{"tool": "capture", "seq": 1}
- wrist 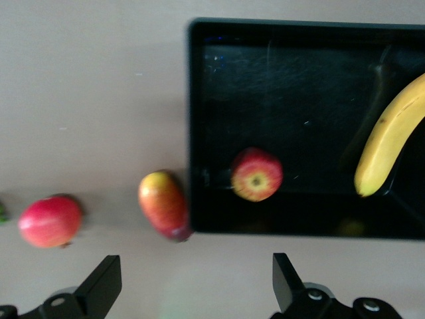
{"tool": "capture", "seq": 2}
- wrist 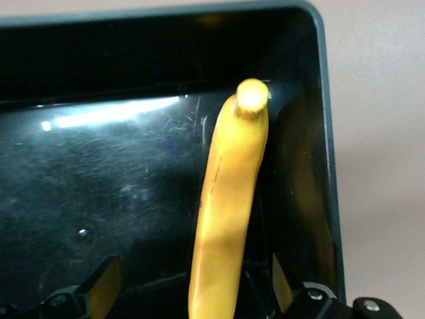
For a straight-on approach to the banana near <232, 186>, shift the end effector 0.9 inches right and 1.7 inches up.
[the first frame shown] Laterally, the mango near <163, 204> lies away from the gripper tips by 2.5 inches left.
